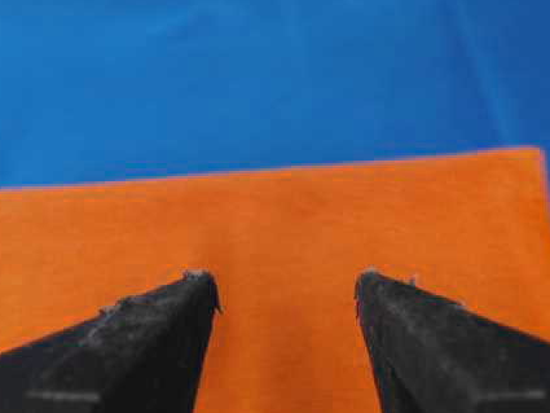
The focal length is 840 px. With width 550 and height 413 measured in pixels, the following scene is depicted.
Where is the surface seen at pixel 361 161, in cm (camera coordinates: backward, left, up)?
(-41.1, -4.2, 2.2)

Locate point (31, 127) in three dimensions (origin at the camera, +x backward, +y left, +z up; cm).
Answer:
(-42.3, 12.1, 3.9)

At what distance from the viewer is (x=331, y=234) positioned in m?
0.375

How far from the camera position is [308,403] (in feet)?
1.076

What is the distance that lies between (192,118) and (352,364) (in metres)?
0.157

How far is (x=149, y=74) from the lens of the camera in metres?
0.444

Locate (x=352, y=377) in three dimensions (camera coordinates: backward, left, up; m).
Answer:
(-0.336, -0.031, -0.069)

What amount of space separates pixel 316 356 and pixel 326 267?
1.71 inches

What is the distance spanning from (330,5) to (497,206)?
6.24 inches

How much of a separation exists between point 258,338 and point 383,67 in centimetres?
17.6

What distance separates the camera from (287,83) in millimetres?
440

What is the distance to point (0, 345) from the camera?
0.341 m

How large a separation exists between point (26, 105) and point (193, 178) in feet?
0.339

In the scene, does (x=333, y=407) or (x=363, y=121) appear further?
(x=363, y=121)

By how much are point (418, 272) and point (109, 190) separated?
0.145m

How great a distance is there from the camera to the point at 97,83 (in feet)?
1.444

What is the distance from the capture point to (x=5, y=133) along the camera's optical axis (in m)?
0.420

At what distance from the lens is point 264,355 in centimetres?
34.0

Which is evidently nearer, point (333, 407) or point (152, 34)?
point (333, 407)

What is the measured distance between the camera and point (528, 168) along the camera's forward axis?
0.399 m
